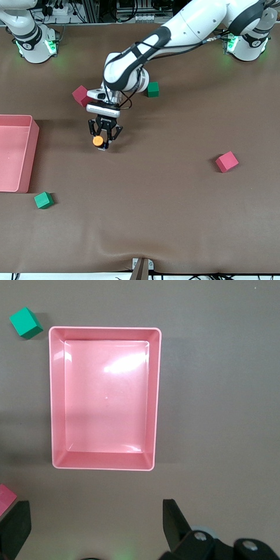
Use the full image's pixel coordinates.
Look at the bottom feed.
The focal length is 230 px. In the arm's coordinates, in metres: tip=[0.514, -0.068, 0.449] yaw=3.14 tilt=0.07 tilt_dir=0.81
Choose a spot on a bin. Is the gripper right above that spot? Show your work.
Bin: at (57, 396)
Spot straight below the gripper: (114, 415)
Gap right in the image ≈ -0.135 m
Gap up in the image ≈ 0.054 m
Image right, in the arm's axes = (cos(yaw), sin(yaw)) = (cos(3.14), sin(3.14)) = (-1.000, 0.002)
Image up, in the arm's axes = (-sin(yaw), cos(yaw)) = (-0.002, -1.000)
Move = gap right × image right + gap up × image up = -0.135 × (-1.000, 0.002) + 0.054 × (-0.002, -1.000) = (0.135, -0.054) m
Goal = tip + move = (0.514, -0.068) + (0.135, -0.054) = (0.649, -0.122) m
Length of the move = √(0.135² + (-0.054)²) = 0.145 m
Lined up (within 0.02 m)? 0.145 ≥ 0.02, so no
